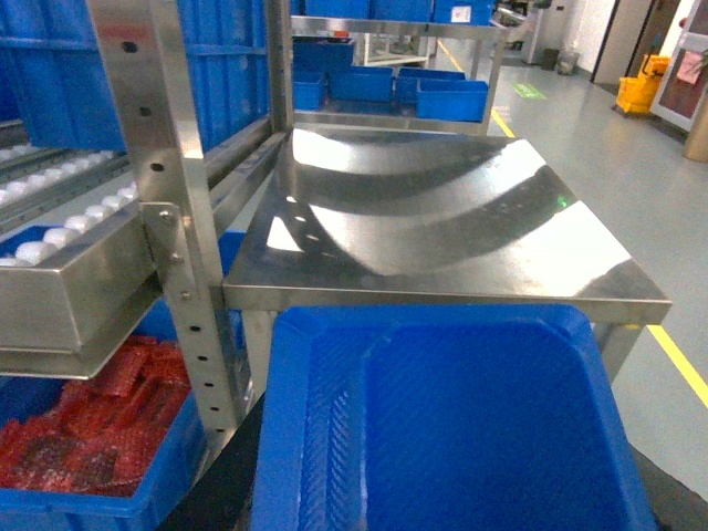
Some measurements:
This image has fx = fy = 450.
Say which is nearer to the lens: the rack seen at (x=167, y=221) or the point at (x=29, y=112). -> The rack seen at (x=167, y=221)
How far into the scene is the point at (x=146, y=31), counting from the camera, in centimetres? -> 33.9 cm
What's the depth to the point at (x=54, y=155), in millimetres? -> 815 mm
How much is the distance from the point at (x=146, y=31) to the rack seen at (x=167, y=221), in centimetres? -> 16.5 cm
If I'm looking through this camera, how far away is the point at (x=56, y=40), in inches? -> 26.6 in
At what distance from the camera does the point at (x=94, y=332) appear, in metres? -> 0.361 m
